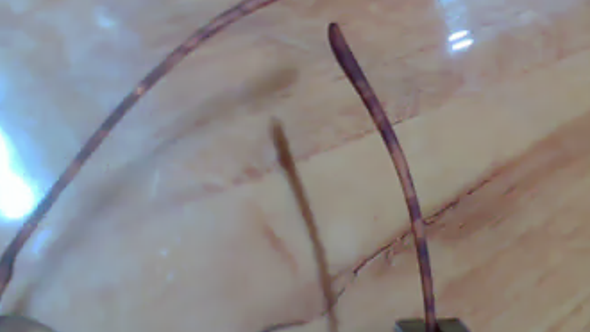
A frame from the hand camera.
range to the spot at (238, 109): 0.292 m
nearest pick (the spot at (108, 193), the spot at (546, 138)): the spot at (108, 193)
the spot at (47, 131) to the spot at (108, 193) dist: 0.028 m
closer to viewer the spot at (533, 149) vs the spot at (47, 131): the spot at (47, 131)
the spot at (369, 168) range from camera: 0.310 m
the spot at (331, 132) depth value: 0.306 m
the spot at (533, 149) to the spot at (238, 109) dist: 0.134 m
